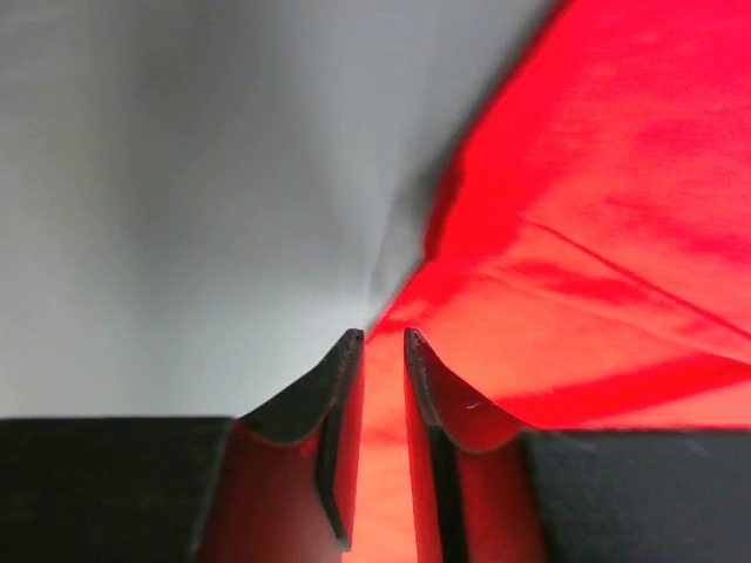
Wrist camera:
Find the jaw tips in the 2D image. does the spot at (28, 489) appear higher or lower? lower
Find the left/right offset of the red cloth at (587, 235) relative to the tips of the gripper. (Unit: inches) right: 2.7
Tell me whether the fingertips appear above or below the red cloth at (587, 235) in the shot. below
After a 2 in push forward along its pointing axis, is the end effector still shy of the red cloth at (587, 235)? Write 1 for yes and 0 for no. 0
